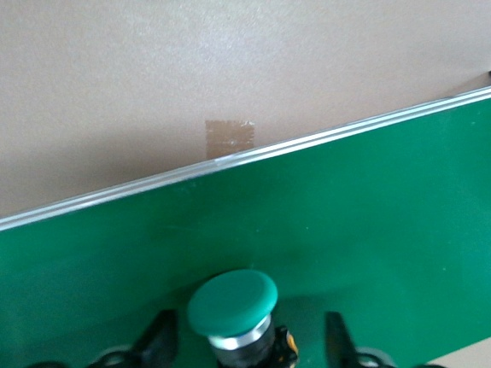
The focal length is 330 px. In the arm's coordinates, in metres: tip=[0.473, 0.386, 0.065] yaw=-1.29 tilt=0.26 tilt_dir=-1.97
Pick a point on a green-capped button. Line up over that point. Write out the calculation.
Green-capped button: pixel (228, 306)
Going straight down, the gripper lands at: (253, 326)
Gap right in the image: about -0.013 m
Gap up in the image: about 0.024 m
Image right, in the arm's axes = (cos(yaw), sin(yaw)) = (cos(-1.29), sin(-1.29)) = (0.277, -0.961)
Image up, in the arm's axes = (-sin(yaw), cos(yaw)) = (0.961, 0.277)
Move = gap right * image right + gap up * image up = -0.013 * (0.277, -0.961) + 0.024 * (0.961, 0.277) = (0.019, 0.019) m
New position = tip + move = (0.473, 0.386) + (0.019, 0.019) = (0.492, 0.405) m
Distance to move = sqrt(0.019^2 + 0.019^2) = 0.027 m
Already lined up (within 0.02 m)? 0.027 >= 0.02, so no
